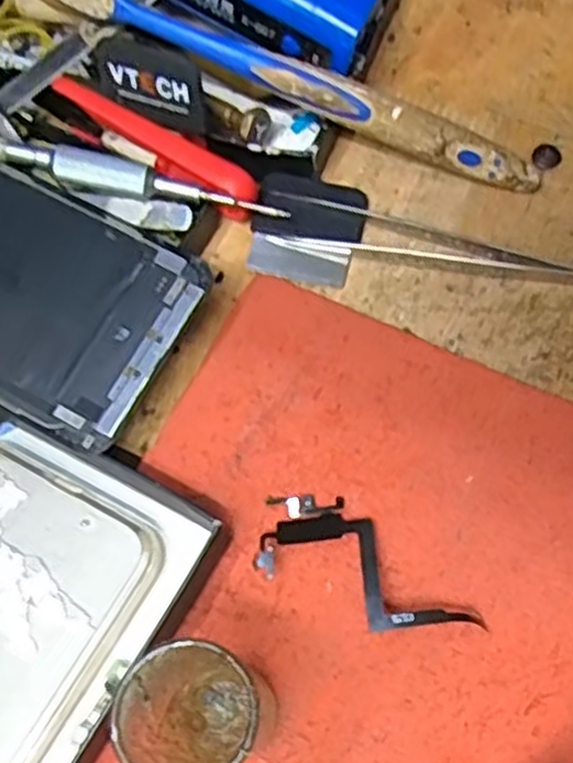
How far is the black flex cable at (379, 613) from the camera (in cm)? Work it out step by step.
Edge pixels: (266, 504), (480, 616)
Actual size ~ 7.5 cm
Apparent size = sqrt((480 - 266)**2 + (616 - 504)**2) = 242 px
Focal length ~ 780 px
Depth = focal length * actual size / apparent size = 780 * 7.5 / 242 = 24.2 cm
